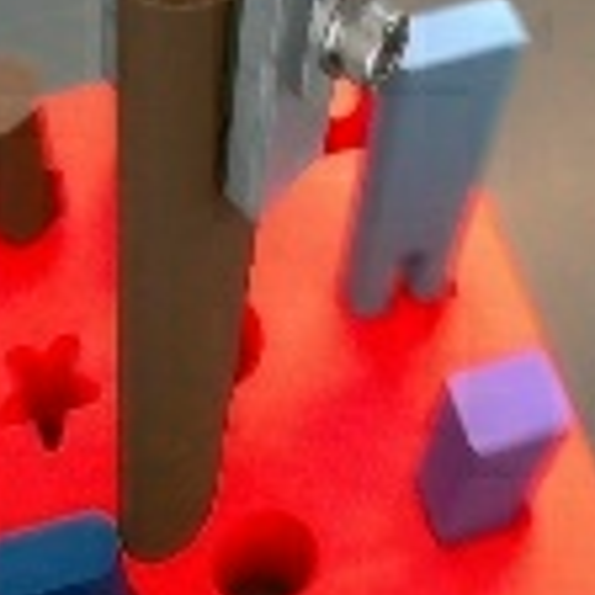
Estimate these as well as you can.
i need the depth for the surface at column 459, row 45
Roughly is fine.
257 mm.
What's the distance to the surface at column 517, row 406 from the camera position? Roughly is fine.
266 mm.
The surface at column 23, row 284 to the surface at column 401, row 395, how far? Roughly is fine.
151 mm.
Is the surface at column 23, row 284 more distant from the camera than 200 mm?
Yes.
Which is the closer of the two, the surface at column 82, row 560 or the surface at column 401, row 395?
The surface at column 82, row 560.
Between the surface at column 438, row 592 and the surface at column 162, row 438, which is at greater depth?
The surface at column 438, row 592.
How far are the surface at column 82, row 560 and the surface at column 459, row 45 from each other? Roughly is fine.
158 mm.
